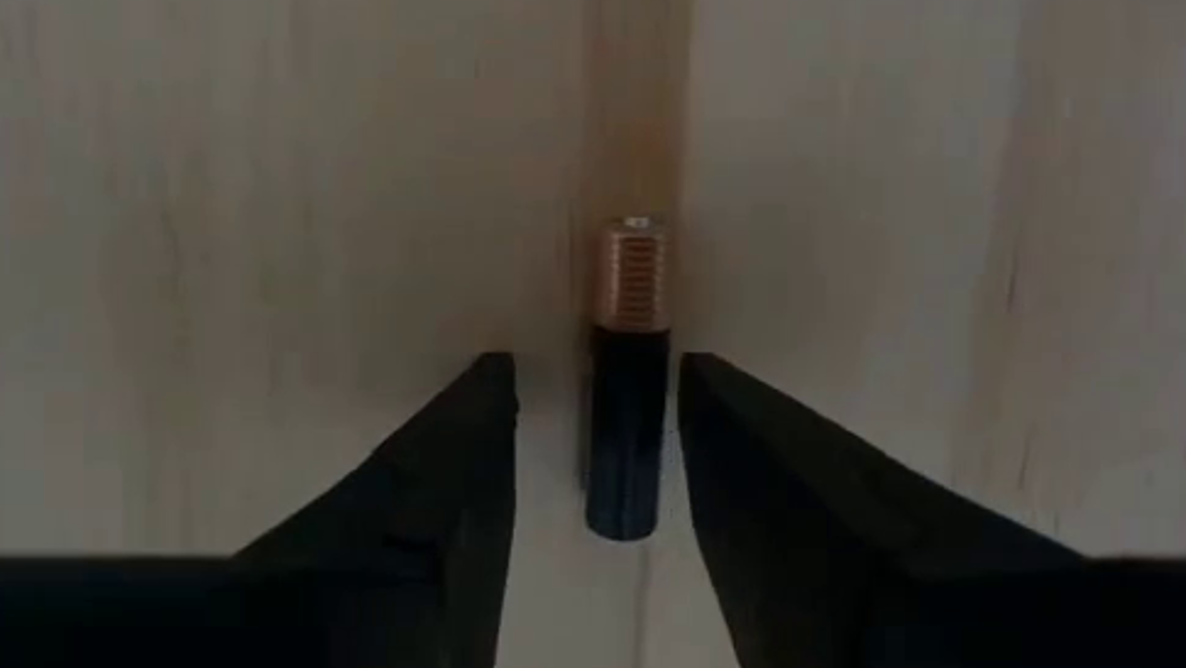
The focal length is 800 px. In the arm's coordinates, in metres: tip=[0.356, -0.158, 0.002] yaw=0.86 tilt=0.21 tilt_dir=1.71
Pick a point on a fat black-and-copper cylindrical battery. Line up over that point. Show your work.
Fat black-and-copper cylindrical battery: pixel (629, 334)
Where the gripper would land: (592, 390)
Gap right in the picture ≈ 0.004 m
Gap up in the picture ≈ 0.010 m
Picture right, in the arm's axes = (cos(yaw), sin(yaw)) = (cos(0.86), sin(0.86)) = (0.652, 0.758)
Picture up, in the arm's axes = (-sin(yaw), cos(yaw)) = (-0.758, 0.652)
Move = gap right · picture right + gap up · picture up = 0.004 · (0.652, 0.758) + 0.010 · (-0.758, 0.652) = (-0.005, 0.010) m
Goal = tip + move = (0.356, -0.158) + (-0.005, 0.010) = (0.351, -0.148) m
Distance to move = √((-0.005)² + 0.010²) = 0.011 m
Already lined up (within 0.02 m)? 0.011 < 0.02, so yes
